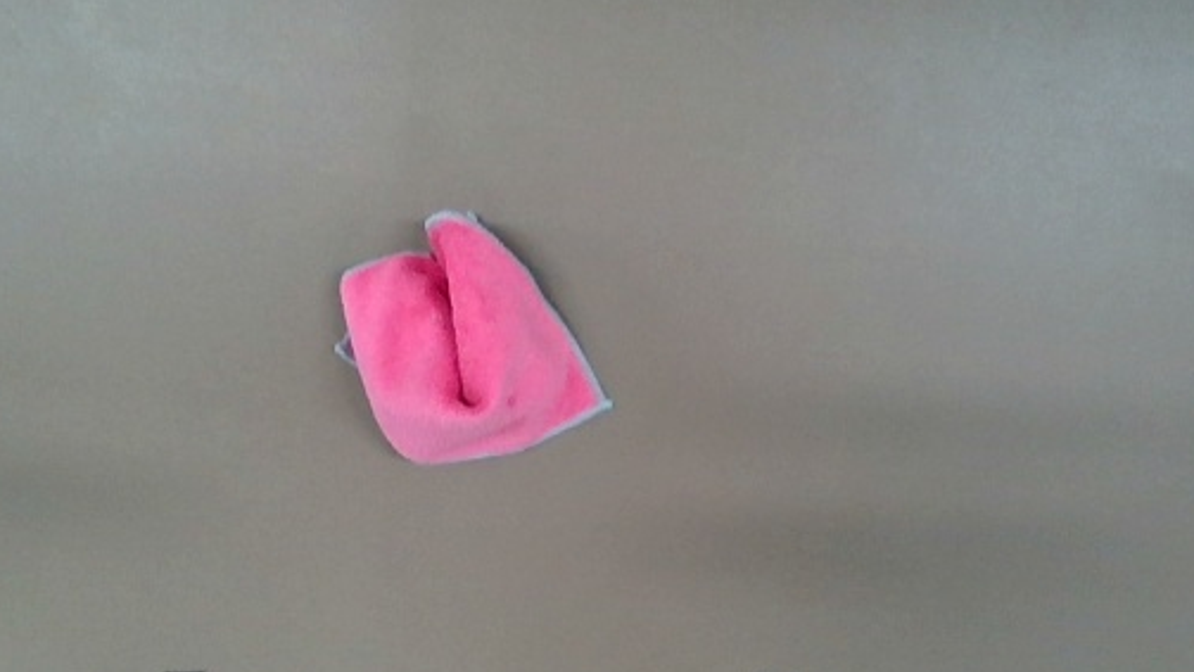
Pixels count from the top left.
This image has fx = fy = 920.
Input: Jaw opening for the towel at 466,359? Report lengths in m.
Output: 0.119 m, roughly.
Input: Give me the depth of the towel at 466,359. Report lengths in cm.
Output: Its depth is about 52.0 cm.
